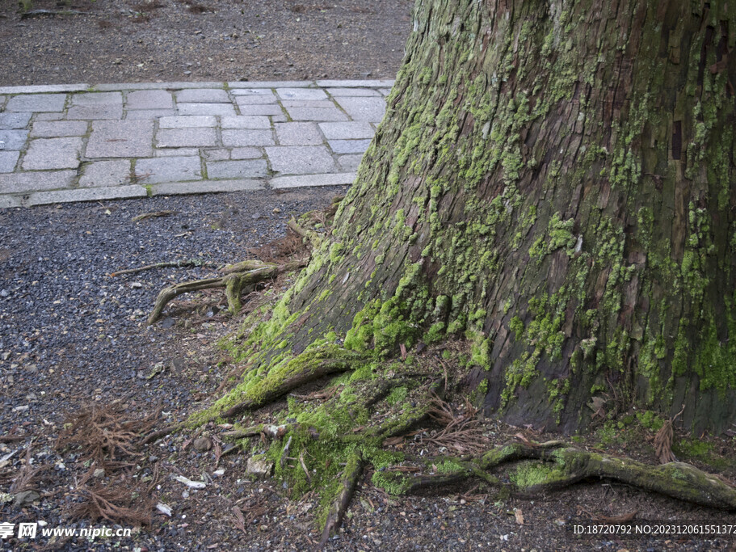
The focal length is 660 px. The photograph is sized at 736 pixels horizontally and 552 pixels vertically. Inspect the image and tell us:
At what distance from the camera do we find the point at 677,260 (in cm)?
192

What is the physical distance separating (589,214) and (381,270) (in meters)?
0.70

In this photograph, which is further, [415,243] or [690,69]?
[415,243]

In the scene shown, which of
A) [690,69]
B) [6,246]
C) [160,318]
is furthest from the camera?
[6,246]

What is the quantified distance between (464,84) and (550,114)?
0.30 metres

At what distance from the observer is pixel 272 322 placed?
2744mm

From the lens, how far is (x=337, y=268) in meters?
2.48

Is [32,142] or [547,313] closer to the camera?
[547,313]

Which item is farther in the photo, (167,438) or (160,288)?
(160,288)

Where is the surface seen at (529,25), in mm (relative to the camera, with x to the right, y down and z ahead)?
(468, -725, 1922)

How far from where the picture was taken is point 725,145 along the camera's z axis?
1898 millimetres

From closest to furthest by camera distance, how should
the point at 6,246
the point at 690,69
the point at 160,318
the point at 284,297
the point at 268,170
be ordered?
the point at 690,69, the point at 284,297, the point at 160,318, the point at 6,246, the point at 268,170

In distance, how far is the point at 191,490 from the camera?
2.10m

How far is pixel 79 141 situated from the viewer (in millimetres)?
5836

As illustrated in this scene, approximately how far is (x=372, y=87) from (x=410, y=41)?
5.37m

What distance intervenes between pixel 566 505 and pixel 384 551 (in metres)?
0.54

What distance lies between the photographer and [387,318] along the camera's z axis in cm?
222

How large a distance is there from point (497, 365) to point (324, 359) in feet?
1.91

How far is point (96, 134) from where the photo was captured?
598cm

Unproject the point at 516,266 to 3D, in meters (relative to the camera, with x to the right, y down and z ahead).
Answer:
(0.46, -0.03, 2.04)

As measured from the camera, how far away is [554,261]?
6.50ft

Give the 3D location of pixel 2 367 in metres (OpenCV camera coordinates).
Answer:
(-1.58, 0.40, 2.90)

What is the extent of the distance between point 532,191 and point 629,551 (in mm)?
1042
